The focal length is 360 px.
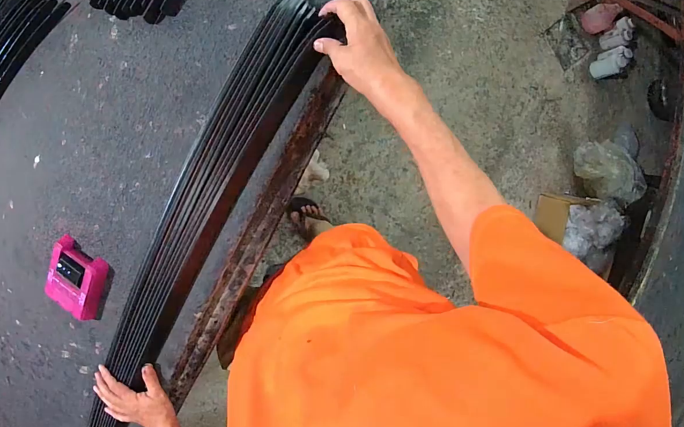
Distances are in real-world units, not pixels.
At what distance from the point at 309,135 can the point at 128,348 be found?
42.6 cm

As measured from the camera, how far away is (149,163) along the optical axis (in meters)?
0.439

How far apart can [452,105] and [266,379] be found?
1.209 m

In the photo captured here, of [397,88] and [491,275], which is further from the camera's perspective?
[397,88]

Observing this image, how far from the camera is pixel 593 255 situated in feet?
3.964

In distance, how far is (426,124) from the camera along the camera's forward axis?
36.6 cm

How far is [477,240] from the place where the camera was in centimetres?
34.0

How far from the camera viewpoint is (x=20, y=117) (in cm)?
40.8

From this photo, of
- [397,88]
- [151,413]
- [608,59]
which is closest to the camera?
[397,88]

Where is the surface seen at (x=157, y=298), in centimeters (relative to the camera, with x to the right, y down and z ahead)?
(-25.9, 12.5, 44.9)

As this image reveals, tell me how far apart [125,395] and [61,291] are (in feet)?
0.654

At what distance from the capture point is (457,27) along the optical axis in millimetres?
1227

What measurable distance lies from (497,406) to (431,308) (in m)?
0.215

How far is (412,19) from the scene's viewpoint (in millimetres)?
1209

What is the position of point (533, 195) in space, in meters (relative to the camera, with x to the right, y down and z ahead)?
(0.812, -0.068, 1.345)

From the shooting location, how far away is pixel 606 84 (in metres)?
1.292

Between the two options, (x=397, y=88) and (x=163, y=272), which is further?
(x=163, y=272)

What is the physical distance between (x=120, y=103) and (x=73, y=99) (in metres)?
0.097

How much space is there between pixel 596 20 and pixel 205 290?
6.009ft

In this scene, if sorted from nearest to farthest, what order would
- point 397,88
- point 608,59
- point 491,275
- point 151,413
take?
1. point 491,275
2. point 397,88
3. point 151,413
4. point 608,59

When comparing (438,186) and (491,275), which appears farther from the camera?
(438,186)

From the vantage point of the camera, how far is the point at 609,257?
119.8cm

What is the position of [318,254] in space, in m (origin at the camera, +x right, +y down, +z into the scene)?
(-0.035, 0.060, 0.519)
